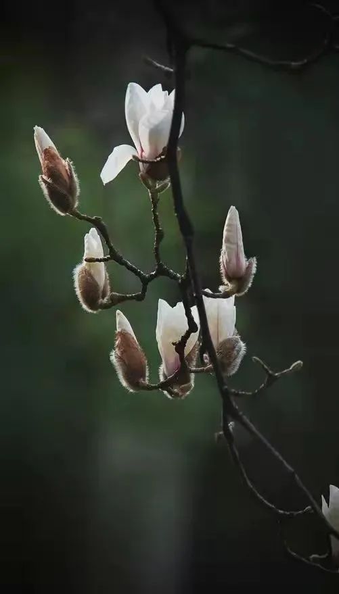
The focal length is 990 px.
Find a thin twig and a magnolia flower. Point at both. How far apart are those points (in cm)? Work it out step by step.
Thin twig: at (268, 378), depth ~ 68.1 cm
Magnolia flower: at (143, 130), depth ~ 69.7 cm
Difference in the image plane ~ 19.4 cm
Depth difference = 69.7 - 68.1 = 1.6 cm
Total distance = sqrt(difference in the image plane**2 + depth difference**2) = sqrt(19.4**2 + 1.6**2) = 19.5 cm
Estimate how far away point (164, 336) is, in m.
0.74
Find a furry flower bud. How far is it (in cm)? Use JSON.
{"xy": [167, 347], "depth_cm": 74.4}
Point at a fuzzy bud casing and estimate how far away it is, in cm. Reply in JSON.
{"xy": [235, 257], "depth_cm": 71.4}
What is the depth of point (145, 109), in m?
0.71
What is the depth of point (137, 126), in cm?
71.2
